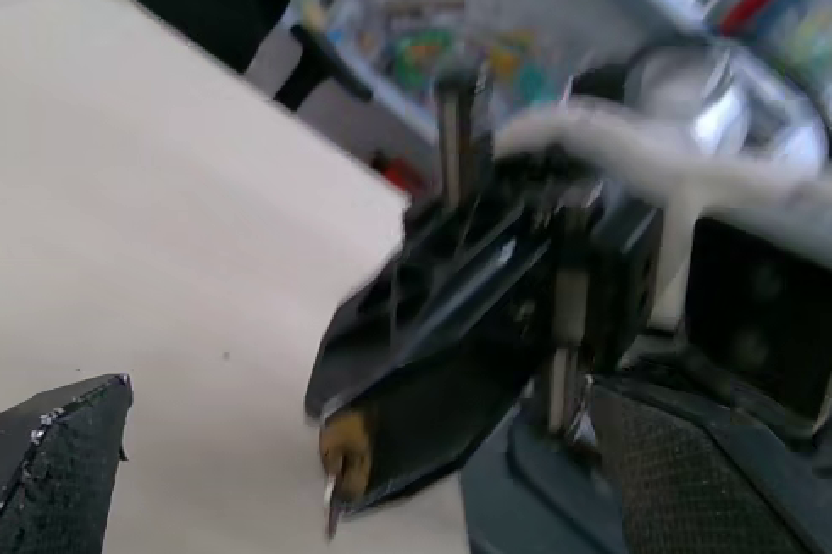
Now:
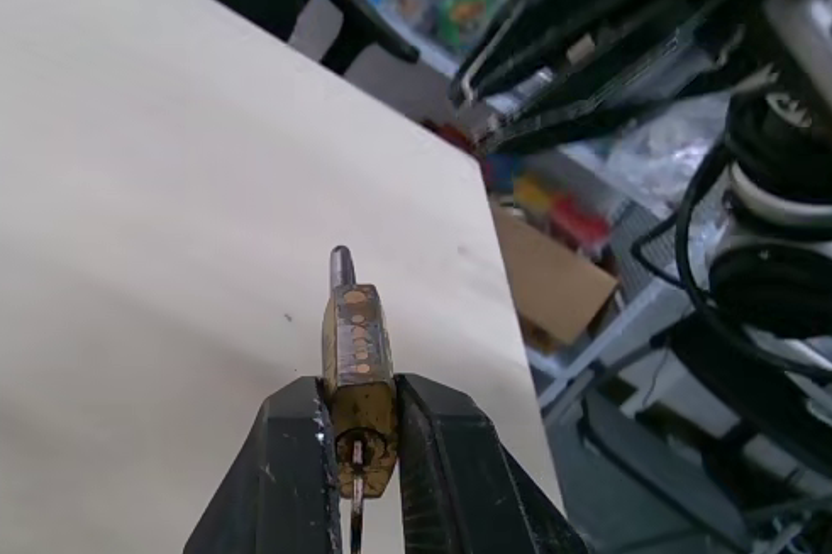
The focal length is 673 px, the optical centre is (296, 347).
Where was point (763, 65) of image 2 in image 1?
moved
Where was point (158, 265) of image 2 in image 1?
[109, 301]
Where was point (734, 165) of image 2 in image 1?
moved
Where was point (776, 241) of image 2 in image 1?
moved
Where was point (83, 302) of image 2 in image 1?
[37, 336]
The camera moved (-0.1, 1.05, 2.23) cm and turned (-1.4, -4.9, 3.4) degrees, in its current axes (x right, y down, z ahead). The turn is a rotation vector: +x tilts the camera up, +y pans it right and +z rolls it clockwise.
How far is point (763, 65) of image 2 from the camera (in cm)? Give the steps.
In image 1: it moved, so can't triangulate
Depth by eye ≈ 15.9 cm
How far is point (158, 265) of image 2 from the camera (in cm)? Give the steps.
In image 1: (109, 301)
Lens distortion: small
With the camera's turn undone = (109, 301) rotated by (1.4, 4.9, -3.4) degrees = (167, 295)
Disparity in y = 295 − 265 = 30 px
Pixels from centre = 295 − 347 = -52 px
Depth = (focal length × move down − pixels from centre × move ahead) ÷ disparity = (673 × 1.05 − (-52) × 2.23) ÷ 30 = (706.65 − (-115.96)) ÷ 30 = 822.61 ÷ 30 = 27.4 cm
